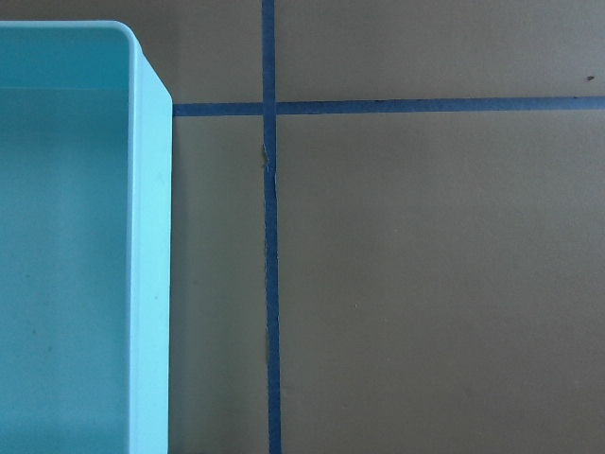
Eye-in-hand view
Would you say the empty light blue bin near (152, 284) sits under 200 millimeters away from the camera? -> no
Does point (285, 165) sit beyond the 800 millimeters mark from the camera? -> no
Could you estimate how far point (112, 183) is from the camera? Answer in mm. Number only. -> 352
